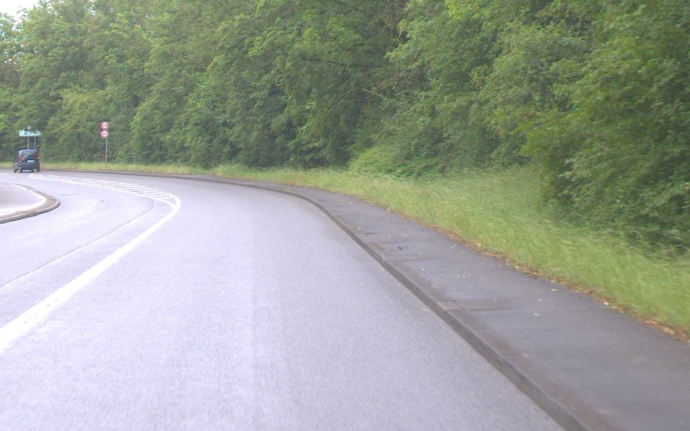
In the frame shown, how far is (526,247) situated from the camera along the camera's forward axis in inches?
994

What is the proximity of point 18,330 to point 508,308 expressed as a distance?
4.17m

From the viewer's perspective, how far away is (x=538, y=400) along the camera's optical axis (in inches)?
489

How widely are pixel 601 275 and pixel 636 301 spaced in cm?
248

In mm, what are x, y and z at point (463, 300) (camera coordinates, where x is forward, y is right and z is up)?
(18957, 1068, -762)

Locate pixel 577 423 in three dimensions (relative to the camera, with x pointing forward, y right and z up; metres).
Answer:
(11.24, 1.24, -1.11)

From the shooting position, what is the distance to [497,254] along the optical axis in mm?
26583

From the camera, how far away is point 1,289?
22.9 m

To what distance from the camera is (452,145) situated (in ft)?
225

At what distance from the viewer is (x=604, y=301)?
18.5m

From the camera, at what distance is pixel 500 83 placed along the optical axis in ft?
161

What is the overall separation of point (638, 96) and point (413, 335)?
973cm

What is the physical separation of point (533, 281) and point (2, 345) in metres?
7.03

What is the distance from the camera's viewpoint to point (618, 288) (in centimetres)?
1885

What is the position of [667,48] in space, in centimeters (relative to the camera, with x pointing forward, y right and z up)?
(2561, 393, 203)

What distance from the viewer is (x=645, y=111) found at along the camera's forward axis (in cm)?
2648

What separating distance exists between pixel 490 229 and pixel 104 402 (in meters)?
17.4
